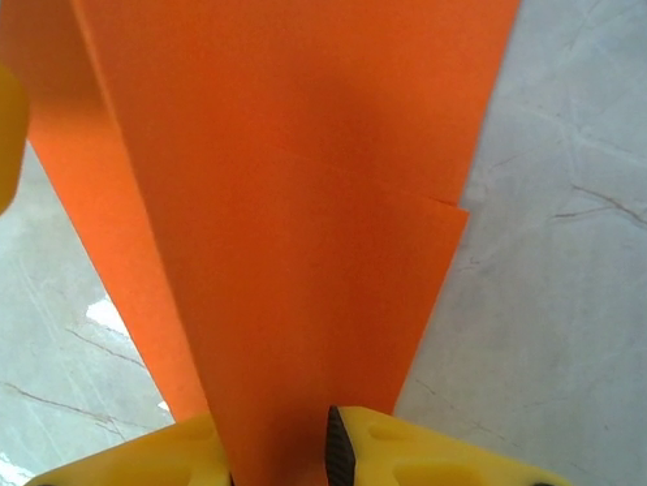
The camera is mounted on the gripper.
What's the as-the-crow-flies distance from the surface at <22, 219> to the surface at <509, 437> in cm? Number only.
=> 10.2
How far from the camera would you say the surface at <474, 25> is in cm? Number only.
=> 8.0
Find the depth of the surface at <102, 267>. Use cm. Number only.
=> 9.8
